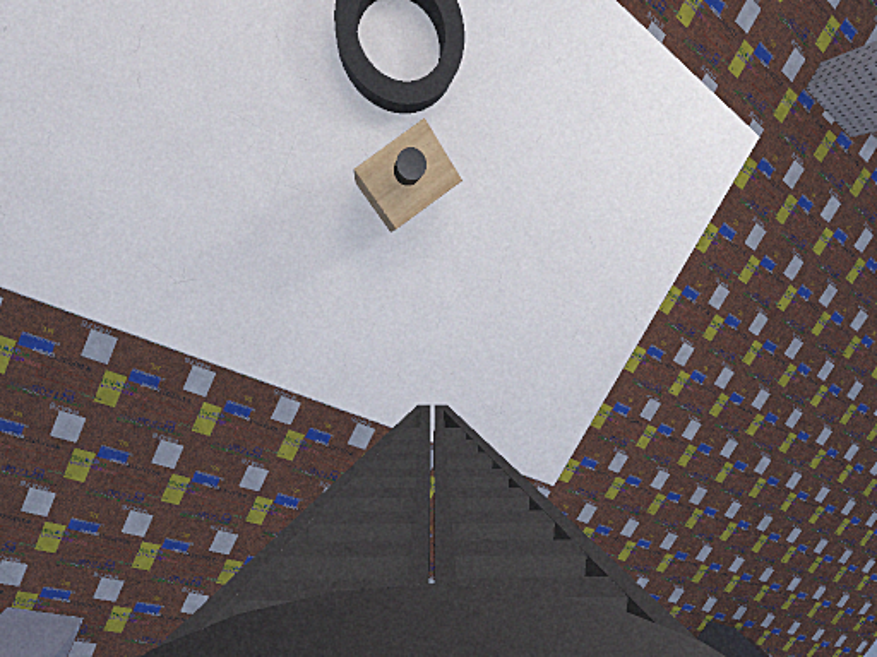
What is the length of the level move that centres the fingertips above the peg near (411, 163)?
Approx. 12 centimeters

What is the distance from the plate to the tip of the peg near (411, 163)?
Approx. 3 centimeters

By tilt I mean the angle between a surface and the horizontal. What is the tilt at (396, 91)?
Approx. 1°

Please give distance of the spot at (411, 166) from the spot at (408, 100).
Approx. 10 centimeters

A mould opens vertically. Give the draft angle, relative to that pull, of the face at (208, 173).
Approx. 90°

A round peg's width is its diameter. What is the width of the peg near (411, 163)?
Approx. 2 centimeters

